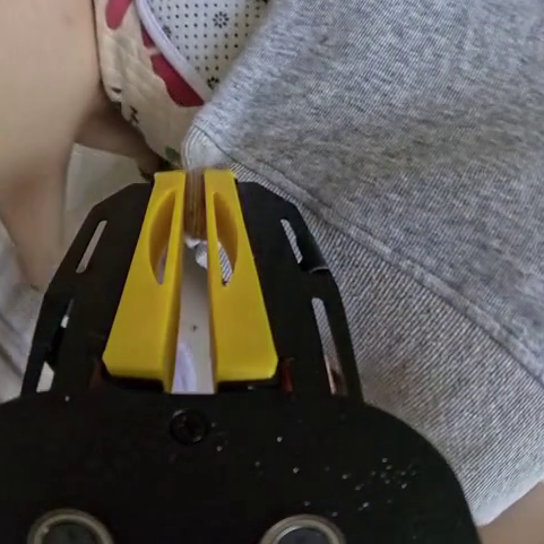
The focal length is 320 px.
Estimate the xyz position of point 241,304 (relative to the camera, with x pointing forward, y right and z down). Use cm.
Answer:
(7.7, -0.7, 0.8)

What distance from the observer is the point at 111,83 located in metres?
0.245

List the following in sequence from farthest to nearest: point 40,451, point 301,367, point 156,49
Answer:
1. point 156,49
2. point 301,367
3. point 40,451

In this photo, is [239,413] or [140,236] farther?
[140,236]

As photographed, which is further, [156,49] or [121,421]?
[156,49]

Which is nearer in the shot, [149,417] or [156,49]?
[149,417]

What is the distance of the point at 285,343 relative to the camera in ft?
0.239

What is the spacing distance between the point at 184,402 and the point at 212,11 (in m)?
0.254

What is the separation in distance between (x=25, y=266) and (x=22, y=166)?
10.1 centimetres

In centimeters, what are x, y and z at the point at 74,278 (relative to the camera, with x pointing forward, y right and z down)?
(7.2, -5.0, 0.4)

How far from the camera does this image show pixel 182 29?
0.622 feet

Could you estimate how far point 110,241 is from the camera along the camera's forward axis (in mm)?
81

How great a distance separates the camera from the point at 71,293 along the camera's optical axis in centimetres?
6.9

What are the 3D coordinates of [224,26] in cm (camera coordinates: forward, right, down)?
(18.7, -2.8, -17.8)

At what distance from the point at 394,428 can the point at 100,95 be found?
35.0 centimetres

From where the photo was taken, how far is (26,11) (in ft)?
0.505

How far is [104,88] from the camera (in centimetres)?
25.5

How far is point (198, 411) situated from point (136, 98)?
0.947 ft

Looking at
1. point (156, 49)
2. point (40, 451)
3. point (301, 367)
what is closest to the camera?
point (40, 451)

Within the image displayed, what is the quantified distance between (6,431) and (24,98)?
284mm

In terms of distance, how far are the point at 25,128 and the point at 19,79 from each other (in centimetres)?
4.5

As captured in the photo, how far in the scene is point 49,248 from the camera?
0.943 feet

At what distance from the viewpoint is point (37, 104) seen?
0.204 metres
